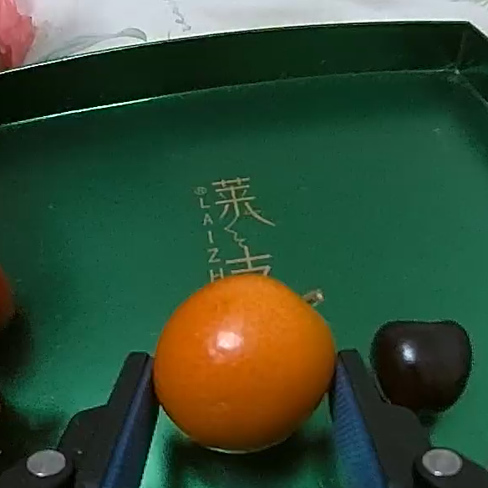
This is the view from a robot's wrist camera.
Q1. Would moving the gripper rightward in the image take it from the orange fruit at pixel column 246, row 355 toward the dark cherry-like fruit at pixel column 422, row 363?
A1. Yes.

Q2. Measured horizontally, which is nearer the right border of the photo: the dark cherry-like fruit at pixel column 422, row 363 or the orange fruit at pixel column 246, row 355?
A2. The dark cherry-like fruit.

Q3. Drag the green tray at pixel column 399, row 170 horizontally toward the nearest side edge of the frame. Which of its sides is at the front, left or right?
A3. Right.

